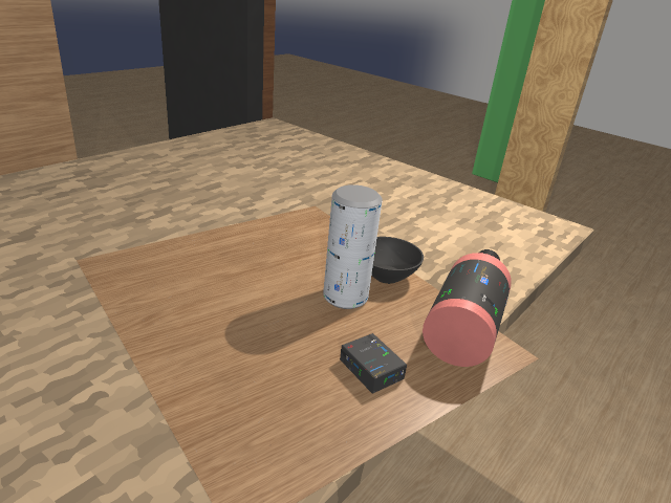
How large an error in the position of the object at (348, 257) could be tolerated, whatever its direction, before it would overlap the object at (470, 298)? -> 7.7 centimeters
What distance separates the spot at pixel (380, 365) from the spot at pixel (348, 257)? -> 12.4 centimeters
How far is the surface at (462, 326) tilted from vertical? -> 0 degrees
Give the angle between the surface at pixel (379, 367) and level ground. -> 0 degrees
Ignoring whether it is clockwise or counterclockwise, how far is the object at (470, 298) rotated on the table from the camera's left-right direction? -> 66 degrees
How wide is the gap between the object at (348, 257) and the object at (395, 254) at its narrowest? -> 0.7 centimeters
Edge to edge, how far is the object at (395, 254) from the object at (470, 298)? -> 3.5 centimeters
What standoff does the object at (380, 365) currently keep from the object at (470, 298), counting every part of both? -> 4.0 centimeters
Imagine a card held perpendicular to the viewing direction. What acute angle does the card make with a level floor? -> 60 degrees
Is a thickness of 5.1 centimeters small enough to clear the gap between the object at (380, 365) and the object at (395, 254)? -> yes
